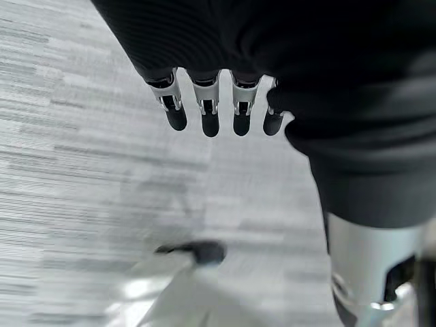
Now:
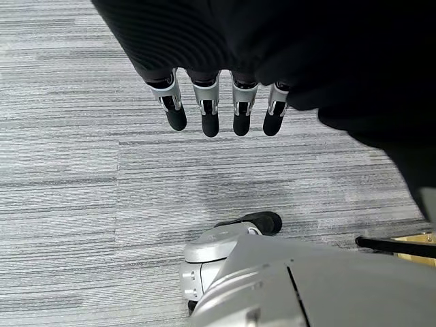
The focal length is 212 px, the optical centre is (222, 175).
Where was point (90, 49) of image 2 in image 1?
hidden
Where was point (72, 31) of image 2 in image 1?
hidden
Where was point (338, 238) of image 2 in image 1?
hidden
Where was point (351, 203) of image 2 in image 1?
hidden
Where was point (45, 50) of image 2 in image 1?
hidden
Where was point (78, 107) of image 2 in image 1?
hidden
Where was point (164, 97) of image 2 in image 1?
on the gripper
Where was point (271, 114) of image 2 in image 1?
on the gripper
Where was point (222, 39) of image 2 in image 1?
on the gripper
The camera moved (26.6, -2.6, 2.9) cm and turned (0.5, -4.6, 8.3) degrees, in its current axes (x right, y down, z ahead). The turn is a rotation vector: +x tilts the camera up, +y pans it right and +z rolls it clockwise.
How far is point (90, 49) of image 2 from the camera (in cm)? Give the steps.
Match in image 1: hidden, so can't triangulate
Depth ≈ 64.1 cm
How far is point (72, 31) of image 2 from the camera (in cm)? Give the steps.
Match in image 1: hidden, so can't triangulate
Depth ≈ 65.1 cm
